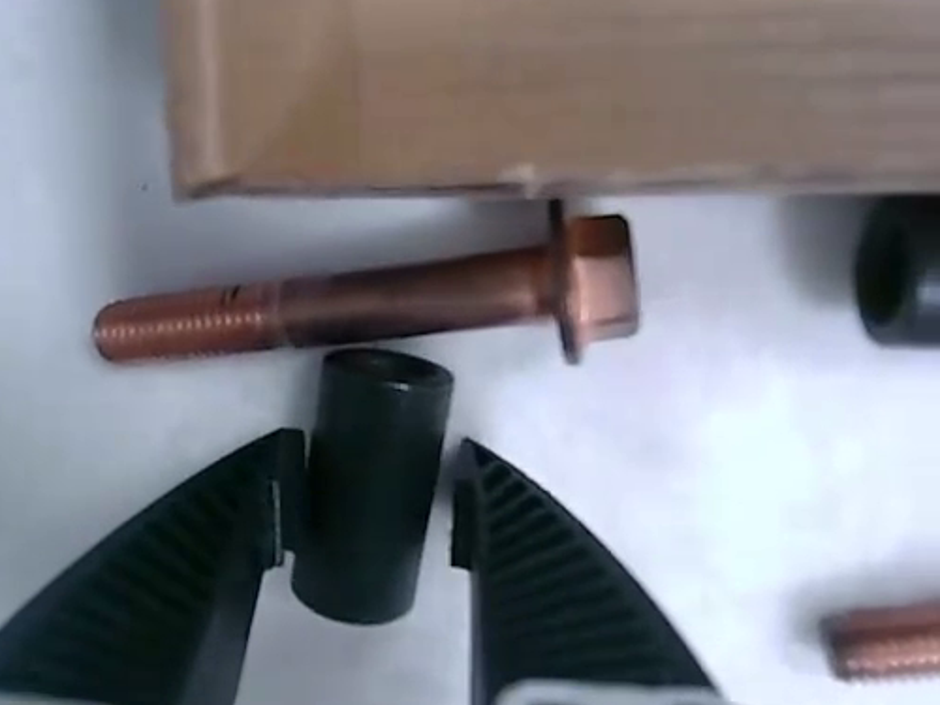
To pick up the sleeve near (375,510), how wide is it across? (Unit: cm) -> Probably around 1.8 cm.
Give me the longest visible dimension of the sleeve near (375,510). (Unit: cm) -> Roughly 3.9 cm at its longest.
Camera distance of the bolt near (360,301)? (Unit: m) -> I'd say 0.108 m.
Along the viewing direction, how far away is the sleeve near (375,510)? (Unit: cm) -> 11.4 cm, roughly.
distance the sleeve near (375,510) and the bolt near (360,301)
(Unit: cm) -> I'd say 2.8 cm.
